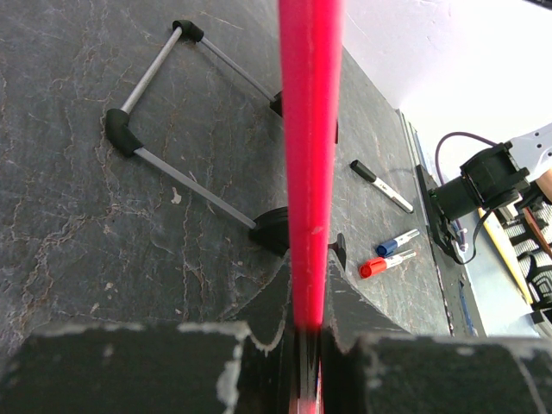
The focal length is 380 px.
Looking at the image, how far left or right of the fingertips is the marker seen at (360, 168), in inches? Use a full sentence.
With respect to the gripper tips, the lateral displacement of the marker seen at (360, 168) is 2.3 in to the right.

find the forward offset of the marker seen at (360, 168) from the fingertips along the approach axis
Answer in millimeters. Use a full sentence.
The gripper's remaining advance to be level with the marker seen at (360, 168) is 236 mm.

